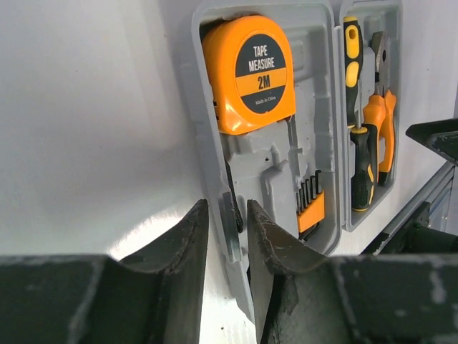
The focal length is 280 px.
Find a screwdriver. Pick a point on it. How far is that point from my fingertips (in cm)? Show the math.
Where the fingertips would meet: pixel (227, 207), depth ~ 14.9 cm
Screwdriver: pixel (352, 30), depth ~ 20.5 cm
Ahead = object depth - fingertip depth = 20.5 - 14.9 = 5.6 cm
Right of the fingertips ~ 9.3 cm
Down from the fingertips ~ -12.4 cm
Distance = sqrt(ahead**2 + right**2 + down**2) = sqrt(5.6**2 + 9.3**2 + (-12.4)**2) = 16.5 cm
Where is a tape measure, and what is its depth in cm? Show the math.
Position in the image: (247, 50)
Edge pixels: (240, 18), (262, 126)
Span in pixels = sqrt((262 - 240)**2 + (126 - 18)**2) = 110 px
Physical span ~ 5.5 cm
Depth = focal length * physical span / span in pixels = 280 * 5.5 / 110 = 14.0 cm
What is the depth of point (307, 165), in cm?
21.7
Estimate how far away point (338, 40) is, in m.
0.199
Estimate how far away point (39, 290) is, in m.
0.031
